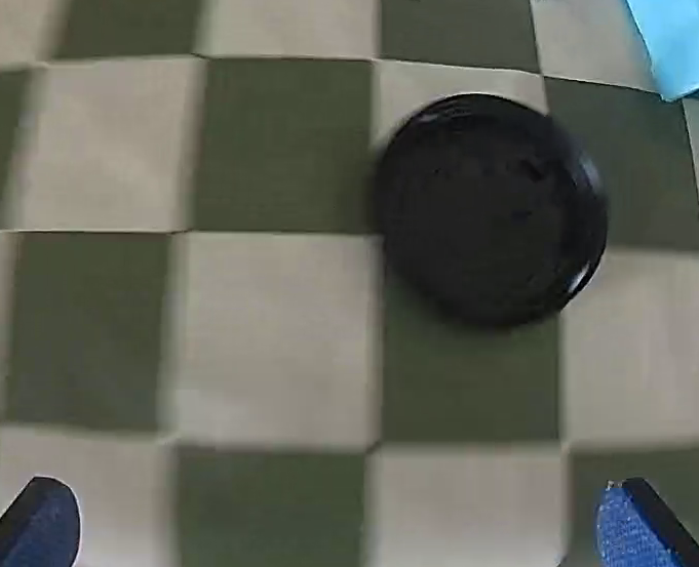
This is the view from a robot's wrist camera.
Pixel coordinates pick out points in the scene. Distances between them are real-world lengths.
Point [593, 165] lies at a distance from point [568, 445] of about 4.4in.
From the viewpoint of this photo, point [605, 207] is 9.3in away.
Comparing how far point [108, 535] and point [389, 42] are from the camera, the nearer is point [108, 535].
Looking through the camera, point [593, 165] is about 9.4in away.
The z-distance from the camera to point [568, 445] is 8.9in.
